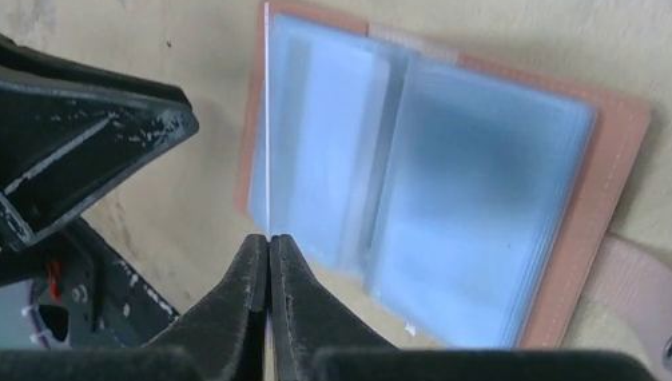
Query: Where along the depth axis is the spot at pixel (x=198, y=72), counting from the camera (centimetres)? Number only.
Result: 29.8
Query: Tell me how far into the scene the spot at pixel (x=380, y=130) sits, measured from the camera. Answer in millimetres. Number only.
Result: 215
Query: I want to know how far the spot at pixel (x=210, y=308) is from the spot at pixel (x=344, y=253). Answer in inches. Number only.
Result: 5.8
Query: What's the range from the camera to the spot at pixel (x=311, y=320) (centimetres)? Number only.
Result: 8.8
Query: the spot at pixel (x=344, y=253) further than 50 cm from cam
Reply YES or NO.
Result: NO
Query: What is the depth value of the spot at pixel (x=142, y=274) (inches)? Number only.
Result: 15.1
